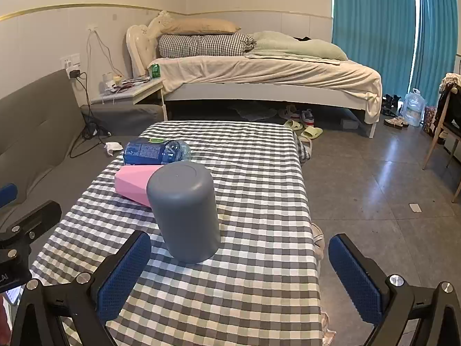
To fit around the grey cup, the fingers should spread 6.4cm.
